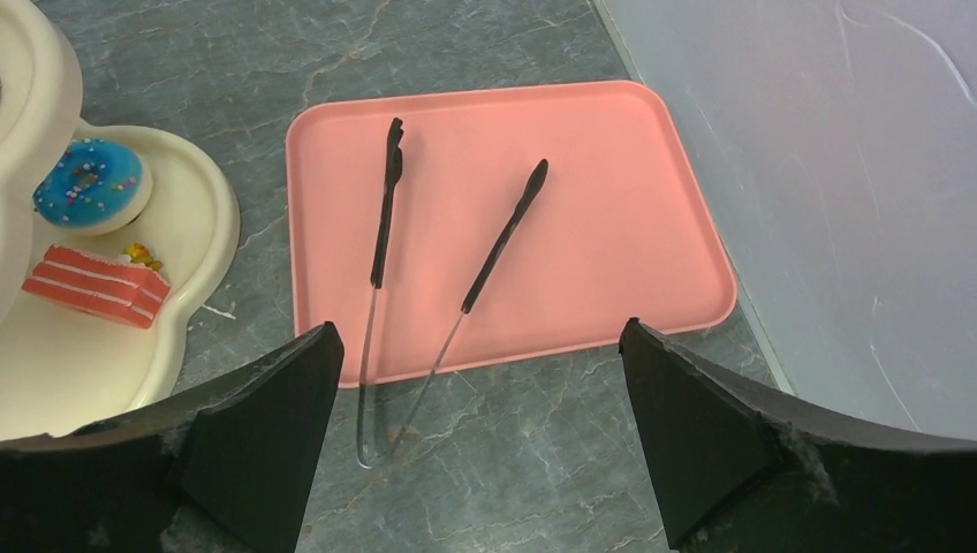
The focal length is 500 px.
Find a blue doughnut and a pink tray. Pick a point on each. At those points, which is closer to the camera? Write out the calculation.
Blue doughnut: pixel (90, 187), depth: about 31.7 cm
Pink tray: pixel (612, 258), depth: about 36.7 cm
Compare the depths: 31.7 < 36.7
Closer: blue doughnut
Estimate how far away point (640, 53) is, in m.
0.486
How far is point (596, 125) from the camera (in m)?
0.413
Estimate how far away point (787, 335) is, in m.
0.369
